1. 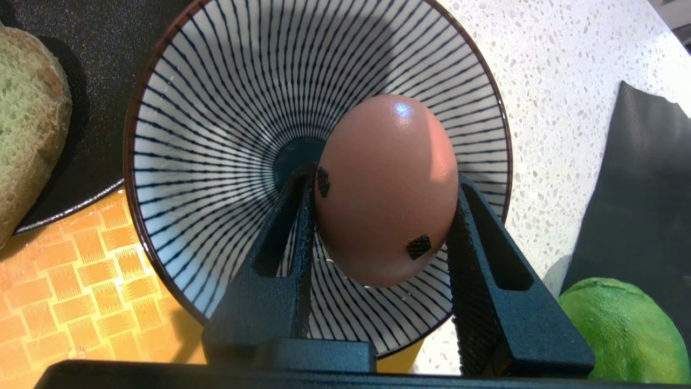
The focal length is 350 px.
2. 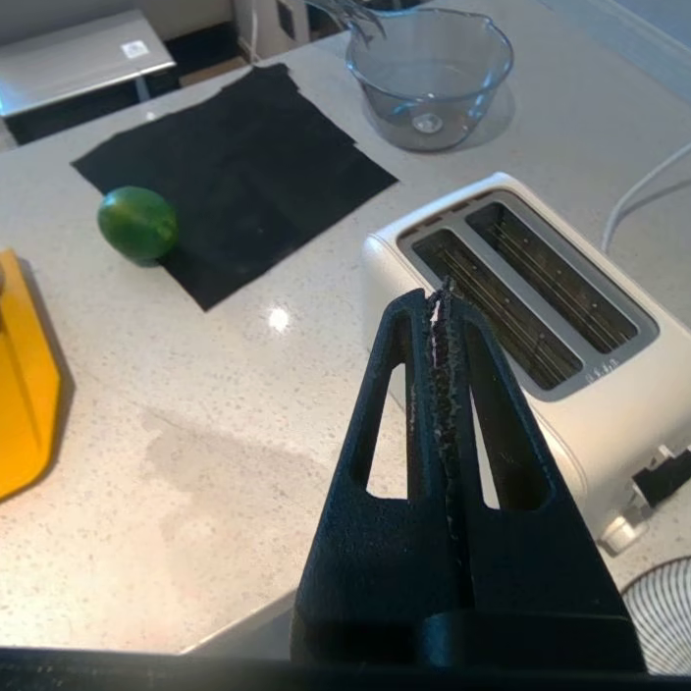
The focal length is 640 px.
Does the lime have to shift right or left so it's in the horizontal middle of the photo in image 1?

left

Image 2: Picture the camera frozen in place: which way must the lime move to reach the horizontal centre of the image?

right

